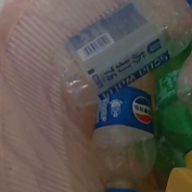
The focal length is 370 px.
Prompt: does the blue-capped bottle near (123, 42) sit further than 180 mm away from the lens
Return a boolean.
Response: true

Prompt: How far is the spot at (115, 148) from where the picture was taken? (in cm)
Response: 36.5 cm

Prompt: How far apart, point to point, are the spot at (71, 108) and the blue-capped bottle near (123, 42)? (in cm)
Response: 9.4 cm

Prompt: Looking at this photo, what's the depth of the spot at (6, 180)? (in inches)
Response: 10.3 in

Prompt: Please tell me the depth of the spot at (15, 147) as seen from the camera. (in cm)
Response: 28.8 cm

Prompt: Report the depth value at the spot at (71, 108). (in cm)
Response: 39.3 cm

